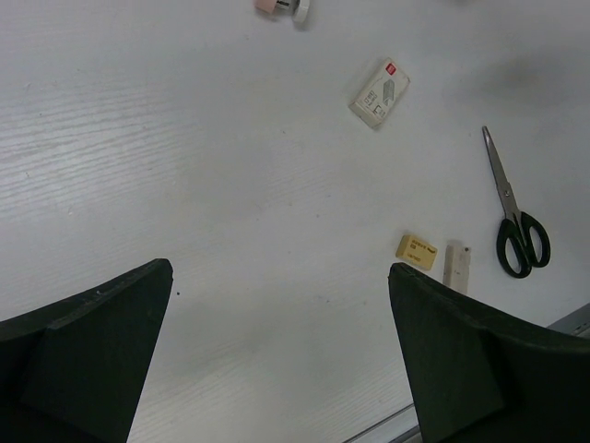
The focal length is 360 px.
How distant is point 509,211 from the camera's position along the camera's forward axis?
14.35 inches

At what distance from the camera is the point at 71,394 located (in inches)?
3.29

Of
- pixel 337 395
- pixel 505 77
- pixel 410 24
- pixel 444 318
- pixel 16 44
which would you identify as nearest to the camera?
pixel 444 318

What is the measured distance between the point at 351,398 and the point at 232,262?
15.8 cm

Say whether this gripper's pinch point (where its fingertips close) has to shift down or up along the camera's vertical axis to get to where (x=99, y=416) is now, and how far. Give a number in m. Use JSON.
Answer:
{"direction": "down", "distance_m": 0.034}

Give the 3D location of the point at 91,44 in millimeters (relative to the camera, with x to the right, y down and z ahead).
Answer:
(-143, -131, 255)

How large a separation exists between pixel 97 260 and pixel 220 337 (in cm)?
10.6

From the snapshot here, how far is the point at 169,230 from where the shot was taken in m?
0.269

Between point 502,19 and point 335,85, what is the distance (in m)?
0.212

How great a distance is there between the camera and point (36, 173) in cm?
24.4

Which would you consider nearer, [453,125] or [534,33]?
[453,125]

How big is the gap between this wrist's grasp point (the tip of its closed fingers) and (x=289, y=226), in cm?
14.9

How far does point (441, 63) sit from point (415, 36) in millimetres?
36

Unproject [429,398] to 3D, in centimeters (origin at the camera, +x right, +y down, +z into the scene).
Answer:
(4.1, 5.1, 10.6)

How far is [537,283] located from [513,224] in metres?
0.074

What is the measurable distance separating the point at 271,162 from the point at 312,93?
71 millimetres

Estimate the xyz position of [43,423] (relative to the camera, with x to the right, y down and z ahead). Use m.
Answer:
(-0.052, 0.041, 0.075)

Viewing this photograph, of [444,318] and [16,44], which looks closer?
[444,318]

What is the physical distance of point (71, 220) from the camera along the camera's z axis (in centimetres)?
25.0

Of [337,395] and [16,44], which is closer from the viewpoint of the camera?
[16,44]

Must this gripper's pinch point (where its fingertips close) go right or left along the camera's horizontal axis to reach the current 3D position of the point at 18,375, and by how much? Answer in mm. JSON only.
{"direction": "left", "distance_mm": 46}

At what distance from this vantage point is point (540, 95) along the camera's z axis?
383 mm

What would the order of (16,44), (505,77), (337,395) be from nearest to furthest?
(16,44) < (337,395) < (505,77)

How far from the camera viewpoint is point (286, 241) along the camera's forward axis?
29.6 centimetres

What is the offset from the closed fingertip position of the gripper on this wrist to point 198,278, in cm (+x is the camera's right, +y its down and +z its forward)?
(-6.5, 2.2, 12.6)

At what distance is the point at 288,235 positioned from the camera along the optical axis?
297 mm

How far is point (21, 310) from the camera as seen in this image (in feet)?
0.787
